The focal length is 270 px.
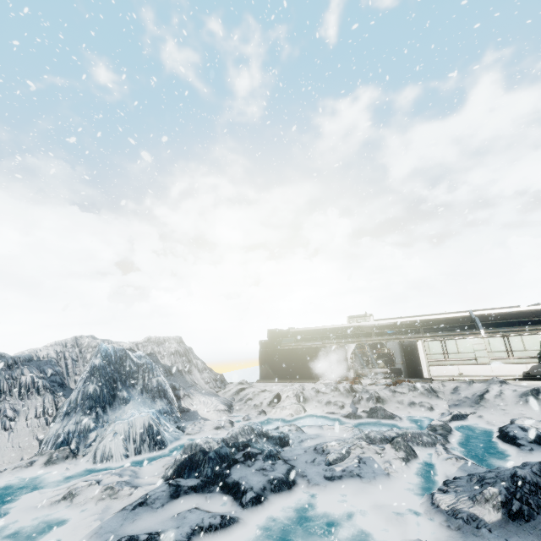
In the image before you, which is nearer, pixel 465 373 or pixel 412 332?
pixel 465 373

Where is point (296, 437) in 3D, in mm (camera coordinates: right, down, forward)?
(1192, 7720, 12508)

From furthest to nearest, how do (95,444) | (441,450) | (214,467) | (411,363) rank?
(411,363) → (95,444) → (441,450) → (214,467)

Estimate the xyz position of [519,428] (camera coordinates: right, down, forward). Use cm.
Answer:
(1020, 650, 1109)

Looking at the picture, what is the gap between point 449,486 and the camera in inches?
302

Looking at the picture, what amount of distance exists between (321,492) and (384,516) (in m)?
1.90

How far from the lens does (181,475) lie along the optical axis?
930cm

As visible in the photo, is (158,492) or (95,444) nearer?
(158,492)

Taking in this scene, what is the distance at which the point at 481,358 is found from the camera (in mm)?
18359

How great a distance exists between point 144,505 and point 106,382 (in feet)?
36.0

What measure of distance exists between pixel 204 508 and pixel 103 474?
4894 mm

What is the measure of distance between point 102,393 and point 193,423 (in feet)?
18.5

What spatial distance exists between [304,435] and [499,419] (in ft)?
31.0

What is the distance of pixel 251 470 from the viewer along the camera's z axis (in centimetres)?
916

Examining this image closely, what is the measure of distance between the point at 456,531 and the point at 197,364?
68.3 feet

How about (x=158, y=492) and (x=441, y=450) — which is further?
(x=441, y=450)

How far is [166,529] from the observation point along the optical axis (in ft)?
22.5

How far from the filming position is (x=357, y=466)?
9234 mm

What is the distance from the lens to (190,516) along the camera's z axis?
729 centimetres

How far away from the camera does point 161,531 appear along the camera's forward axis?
6.79 metres

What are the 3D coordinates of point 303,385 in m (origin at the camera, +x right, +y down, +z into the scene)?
(2.68, 9.25, 21.69)

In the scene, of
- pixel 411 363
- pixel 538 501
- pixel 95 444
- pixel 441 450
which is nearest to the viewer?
pixel 538 501

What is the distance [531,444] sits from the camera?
396 inches
